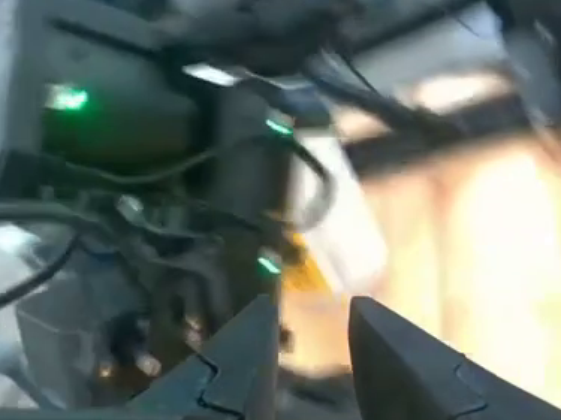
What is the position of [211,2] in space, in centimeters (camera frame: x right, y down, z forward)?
(-2.6, -7.7, 18.2)

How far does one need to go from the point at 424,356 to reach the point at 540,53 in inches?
21.31

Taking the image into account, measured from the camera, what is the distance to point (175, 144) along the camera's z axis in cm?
17.7

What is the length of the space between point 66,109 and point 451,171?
41.8cm

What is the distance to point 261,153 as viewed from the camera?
7.66 inches

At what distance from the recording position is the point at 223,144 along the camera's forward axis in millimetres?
190

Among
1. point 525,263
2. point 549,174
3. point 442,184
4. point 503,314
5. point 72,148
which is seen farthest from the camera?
point 442,184

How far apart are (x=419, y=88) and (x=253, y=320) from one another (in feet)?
2.019

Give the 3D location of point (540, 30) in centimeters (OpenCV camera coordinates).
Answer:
(24.8, -17.0, 46.9)

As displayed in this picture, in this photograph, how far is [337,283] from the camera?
411mm

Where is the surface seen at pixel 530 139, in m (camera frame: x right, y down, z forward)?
(0.242, -0.068, 0.475)

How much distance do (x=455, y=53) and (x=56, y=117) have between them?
654mm

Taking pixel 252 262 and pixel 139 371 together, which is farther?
pixel 252 262

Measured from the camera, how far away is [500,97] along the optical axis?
0.522 metres

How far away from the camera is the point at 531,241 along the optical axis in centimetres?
38.0

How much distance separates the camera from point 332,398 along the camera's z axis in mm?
159

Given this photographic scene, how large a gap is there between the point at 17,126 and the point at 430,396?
130 mm

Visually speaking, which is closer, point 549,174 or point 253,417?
point 253,417

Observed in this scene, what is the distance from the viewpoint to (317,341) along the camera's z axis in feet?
1.310

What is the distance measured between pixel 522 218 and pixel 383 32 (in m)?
0.494

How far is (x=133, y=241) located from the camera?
171 mm

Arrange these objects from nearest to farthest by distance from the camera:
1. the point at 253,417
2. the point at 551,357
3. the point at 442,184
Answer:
the point at 253,417 < the point at 551,357 < the point at 442,184
